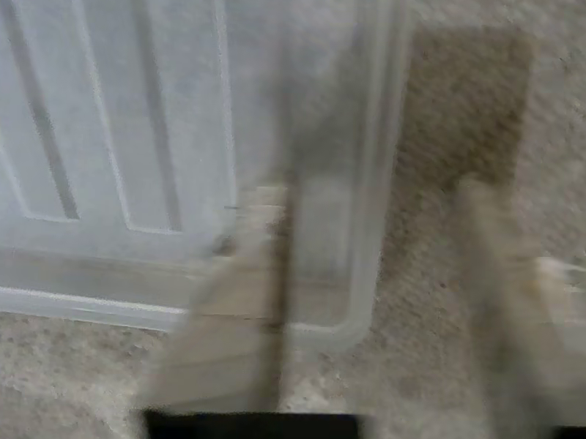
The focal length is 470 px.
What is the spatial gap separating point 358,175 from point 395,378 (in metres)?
0.072

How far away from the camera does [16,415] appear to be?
0.690 feet

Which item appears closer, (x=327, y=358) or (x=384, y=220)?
(x=384, y=220)

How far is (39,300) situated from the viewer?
0.557ft

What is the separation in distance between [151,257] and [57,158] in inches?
1.71

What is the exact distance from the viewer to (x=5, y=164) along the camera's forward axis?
0.159 meters

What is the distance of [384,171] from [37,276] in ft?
0.419

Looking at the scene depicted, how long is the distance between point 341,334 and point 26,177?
0.116m

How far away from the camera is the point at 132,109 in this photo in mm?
139

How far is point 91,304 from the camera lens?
16.7 cm

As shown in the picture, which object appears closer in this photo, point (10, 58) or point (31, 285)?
point (10, 58)

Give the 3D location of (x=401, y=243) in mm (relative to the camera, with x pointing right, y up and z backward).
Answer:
(31, -7, -134)

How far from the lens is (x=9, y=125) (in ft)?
0.494

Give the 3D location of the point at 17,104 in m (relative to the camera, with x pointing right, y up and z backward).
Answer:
(-0.081, 0.034, -0.145)

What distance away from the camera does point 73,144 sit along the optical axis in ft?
0.493

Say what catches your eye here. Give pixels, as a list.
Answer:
- ribbed clear lid [45,99]

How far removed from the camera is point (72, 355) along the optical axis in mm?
179

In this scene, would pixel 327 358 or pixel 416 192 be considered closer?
pixel 416 192
